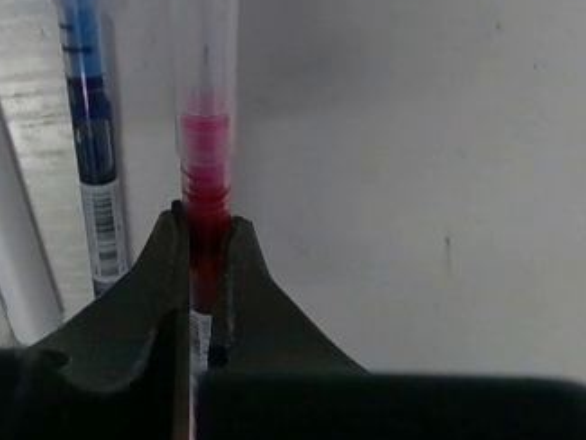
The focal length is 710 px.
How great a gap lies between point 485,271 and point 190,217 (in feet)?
0.39

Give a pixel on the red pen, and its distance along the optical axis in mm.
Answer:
(204, 159), 129 mm

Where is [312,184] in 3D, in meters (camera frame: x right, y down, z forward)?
(0.005, -0.010, 0.194)

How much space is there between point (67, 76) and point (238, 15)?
4.3 cm

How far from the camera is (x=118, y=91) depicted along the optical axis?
16.9cm

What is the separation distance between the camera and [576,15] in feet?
0.60

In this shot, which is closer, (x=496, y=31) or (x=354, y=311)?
(x=496, y=31)

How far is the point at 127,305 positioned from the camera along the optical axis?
9.5 centimetres

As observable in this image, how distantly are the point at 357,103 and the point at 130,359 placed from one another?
0.397ft

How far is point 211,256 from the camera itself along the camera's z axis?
0.12 metres

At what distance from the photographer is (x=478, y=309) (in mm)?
232

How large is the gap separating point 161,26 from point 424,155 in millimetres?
80

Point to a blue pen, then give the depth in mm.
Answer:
(92, 100), 161 mm

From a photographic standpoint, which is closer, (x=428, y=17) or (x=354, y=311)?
(x=428, y=17)

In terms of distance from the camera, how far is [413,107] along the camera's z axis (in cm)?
18.8

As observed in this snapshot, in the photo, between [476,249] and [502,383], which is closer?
[502,383]

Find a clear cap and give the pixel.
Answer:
(204, 11)

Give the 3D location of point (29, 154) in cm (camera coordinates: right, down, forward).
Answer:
(-6.6, -1.6, 17.2)

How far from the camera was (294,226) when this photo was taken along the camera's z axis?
20.0cm

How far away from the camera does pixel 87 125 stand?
0.541 feet
